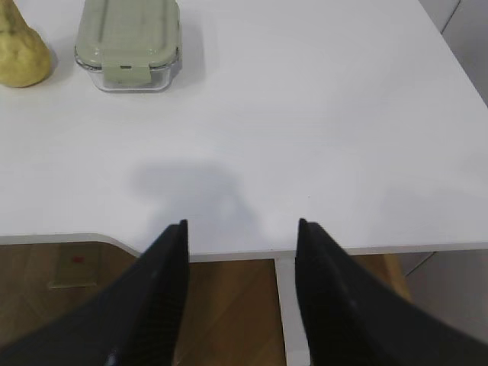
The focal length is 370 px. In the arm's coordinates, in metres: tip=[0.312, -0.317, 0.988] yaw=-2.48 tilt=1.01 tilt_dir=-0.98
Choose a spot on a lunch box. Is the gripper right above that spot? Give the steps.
Lunch box: pixel (128, 42)
Going straight down, the gripper lands at: (209, 343)
Offset right in the picture ≈ -0.094 m
Offset up in the picture ≈ 0.277 m
Picture right, in the arm's axes = (cos(yaw), sin(yaw)) = (cos(-2.48), sin(-2.48)) = (-0.789, -0.614)
Picture up, in the arm's axes = (-sin(yaw), cos(yaw)) = (0.614, -0.789)
Move = offset right * picture right + offset up * picture up = -0.094 * (-0.789, -0.614) + 0.277 * (0.614, -0.789) = (0.244, -0.161) m
Target = tip + move = (0.312, -0.317) + (0.244, -0.161) = (0.556, -0.478) m
Length of the move = sqrt(0.244^2 + (-0.161)^2) = 0.292 m
Lined up (within 0.02 m)? 0.292 >= 0.02, so no
